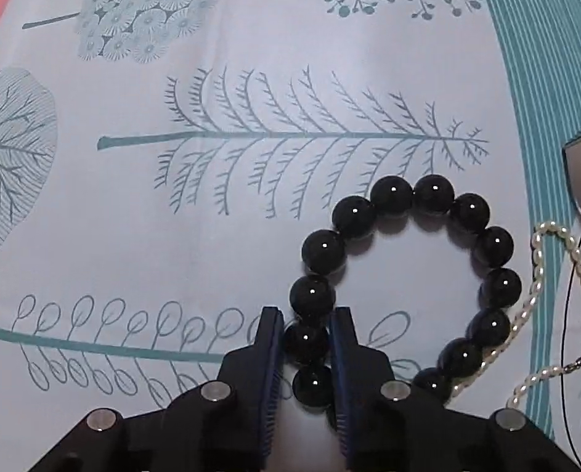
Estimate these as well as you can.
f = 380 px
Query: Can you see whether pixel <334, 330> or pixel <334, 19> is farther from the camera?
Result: I'd go with pixel <334, 19>.
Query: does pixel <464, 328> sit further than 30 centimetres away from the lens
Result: No
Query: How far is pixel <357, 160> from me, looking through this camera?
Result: Looks like 14.0 centimetres.
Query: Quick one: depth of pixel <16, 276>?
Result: Looks like 13.7 centimetres.
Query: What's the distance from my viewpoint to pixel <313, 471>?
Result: It's roughly 12.3 centimetres from the lens.
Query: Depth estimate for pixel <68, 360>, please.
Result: Roughly 13.2 centimetres.
